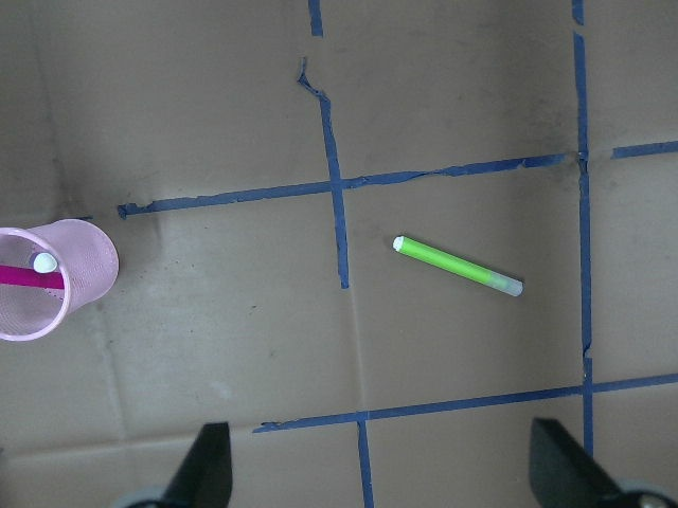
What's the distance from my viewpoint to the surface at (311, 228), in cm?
47.5cm.

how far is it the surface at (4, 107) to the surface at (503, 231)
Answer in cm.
48.3cm.

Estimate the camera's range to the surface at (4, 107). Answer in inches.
17.6in.

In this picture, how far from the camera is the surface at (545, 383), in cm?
51.0cm.

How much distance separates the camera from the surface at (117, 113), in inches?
17.7in.

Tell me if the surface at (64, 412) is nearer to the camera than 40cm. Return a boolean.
False

